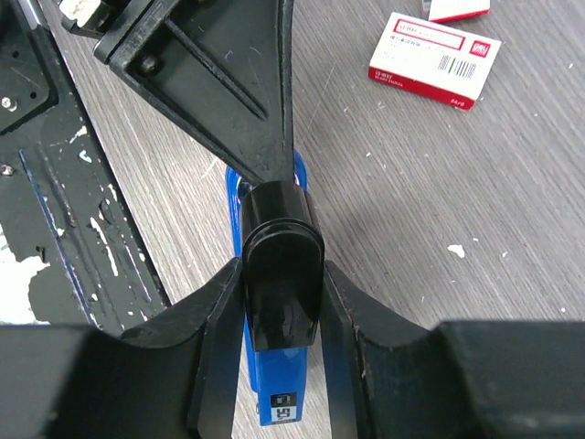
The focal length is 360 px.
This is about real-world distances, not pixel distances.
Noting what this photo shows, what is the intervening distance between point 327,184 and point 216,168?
0.081m

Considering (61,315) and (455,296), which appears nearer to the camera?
(455,296)

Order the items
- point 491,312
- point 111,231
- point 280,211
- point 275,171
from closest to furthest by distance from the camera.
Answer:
1. point 280,211
2. point 275,171
3. point 491,312
4. point 111,231

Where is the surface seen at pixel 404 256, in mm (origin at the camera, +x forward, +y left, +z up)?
(230, -75, -21)

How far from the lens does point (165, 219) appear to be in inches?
10.42

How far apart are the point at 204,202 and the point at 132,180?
0.201ft

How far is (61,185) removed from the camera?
283 mm

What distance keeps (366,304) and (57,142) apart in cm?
29.5

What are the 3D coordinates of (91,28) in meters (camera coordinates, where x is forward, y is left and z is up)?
(0.100, 0.055, 0.055)

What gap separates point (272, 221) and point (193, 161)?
0.531ft

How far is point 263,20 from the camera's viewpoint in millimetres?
126

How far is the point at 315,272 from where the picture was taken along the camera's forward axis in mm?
127

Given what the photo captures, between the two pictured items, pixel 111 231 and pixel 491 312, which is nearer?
pixel 491 312

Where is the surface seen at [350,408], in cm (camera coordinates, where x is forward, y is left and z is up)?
(7.6, -1.3, -4.0)

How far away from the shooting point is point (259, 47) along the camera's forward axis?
0.129 m

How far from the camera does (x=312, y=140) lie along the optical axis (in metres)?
0.246

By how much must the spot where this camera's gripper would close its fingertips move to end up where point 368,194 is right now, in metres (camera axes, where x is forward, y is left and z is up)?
(0.087, -0.056, 0.037)

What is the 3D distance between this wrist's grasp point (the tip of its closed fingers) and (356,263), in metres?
0.099

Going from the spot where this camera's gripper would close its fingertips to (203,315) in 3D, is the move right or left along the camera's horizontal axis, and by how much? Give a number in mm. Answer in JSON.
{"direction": "left", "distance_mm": 18}

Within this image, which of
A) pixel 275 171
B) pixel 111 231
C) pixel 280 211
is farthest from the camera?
pixel 111 231

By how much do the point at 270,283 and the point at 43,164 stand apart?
260 mm

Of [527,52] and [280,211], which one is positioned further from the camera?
[527,52]

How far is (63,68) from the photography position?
0.291 metres

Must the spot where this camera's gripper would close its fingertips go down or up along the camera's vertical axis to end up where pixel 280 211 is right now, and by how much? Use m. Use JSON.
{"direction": "up", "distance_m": 0.022}

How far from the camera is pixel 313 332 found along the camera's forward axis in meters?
0.141

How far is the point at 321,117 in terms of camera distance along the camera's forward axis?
0.246 meters

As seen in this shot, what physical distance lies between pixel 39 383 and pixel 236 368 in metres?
0.092
